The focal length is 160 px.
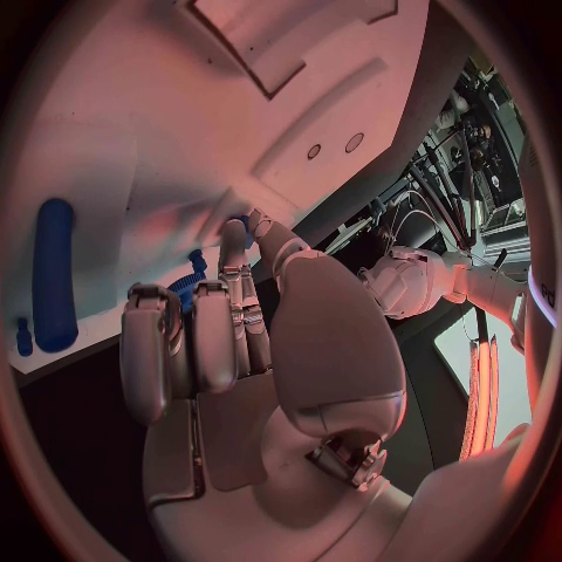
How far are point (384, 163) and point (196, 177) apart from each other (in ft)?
1.097

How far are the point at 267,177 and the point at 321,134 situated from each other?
4.6 centimetres

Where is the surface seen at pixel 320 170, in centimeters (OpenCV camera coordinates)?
(4.1, -8.3, 13.1)

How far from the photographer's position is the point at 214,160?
0.076 meters

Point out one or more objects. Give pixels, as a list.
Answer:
- long rounded cylinder (53, 275)

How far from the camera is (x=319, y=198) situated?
189 mm

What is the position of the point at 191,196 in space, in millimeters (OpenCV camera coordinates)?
(-54, -43, 85)

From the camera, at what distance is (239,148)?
0.258 ft

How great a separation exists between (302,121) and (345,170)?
0.355 ft

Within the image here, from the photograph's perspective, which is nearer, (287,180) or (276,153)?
(276,153)

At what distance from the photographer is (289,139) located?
8.7 centimetres

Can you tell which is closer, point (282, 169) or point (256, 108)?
point (256, 108)

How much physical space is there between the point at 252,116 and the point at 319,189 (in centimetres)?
11.8

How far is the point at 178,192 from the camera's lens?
3.01 inches

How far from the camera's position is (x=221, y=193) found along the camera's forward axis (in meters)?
0.101

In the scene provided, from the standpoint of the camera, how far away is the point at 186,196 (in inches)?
3.27

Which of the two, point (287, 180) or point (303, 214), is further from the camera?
point (303, 214)

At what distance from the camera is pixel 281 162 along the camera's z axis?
9.7 centimetres
